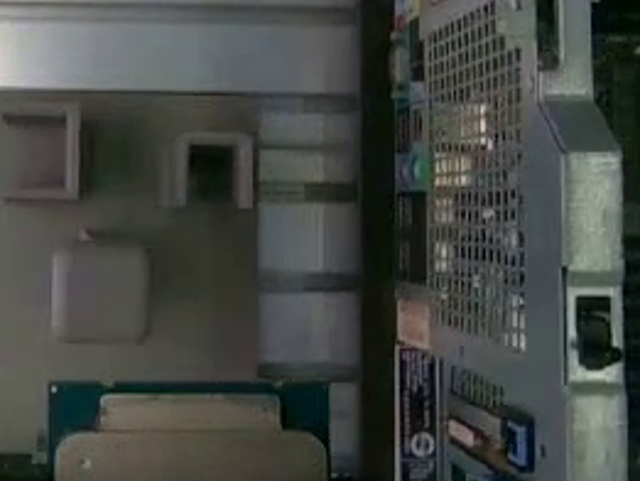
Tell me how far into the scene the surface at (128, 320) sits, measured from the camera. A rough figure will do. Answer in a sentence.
In this image, the depth of the surface at (128, 320) is roughly 0.28 m.
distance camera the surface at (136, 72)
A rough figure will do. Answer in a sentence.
Looking through the camera, the surface at (136, 72) is about 0.42 m away.
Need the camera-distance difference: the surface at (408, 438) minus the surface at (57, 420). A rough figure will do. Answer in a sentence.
The difference in camera distance, the surface at (408, 438) minus the surface at (57, 420), is 0.29 m.
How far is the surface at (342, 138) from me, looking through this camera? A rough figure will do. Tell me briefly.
The surface at (342, 138) is at a depth of 0.44 m.
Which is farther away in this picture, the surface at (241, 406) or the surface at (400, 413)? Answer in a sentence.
Of the surface at (241, 406) and the surface at (400, 413), the more remote from the camera is the surface at (400, 413).
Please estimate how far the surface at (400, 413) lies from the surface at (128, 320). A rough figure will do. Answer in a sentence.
The surface at (400, 413) and the surface at (128, 320) sit about 0.18 m from each other.
